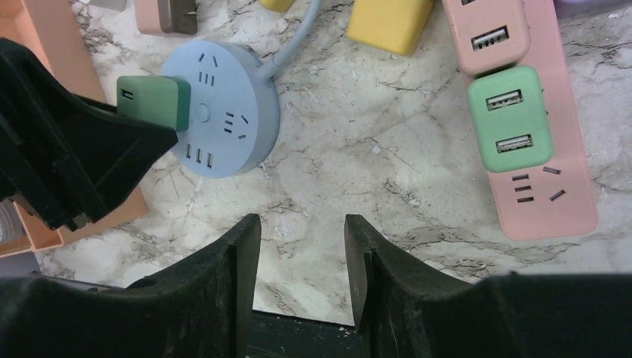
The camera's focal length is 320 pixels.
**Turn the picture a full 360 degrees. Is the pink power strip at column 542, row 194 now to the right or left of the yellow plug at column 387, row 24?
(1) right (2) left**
1

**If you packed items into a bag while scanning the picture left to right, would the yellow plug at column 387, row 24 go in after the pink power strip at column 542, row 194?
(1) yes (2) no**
2

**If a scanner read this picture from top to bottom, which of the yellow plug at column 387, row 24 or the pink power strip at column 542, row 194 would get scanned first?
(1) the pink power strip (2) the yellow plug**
2

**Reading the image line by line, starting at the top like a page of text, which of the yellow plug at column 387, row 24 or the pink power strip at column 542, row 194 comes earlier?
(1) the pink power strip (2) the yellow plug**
2

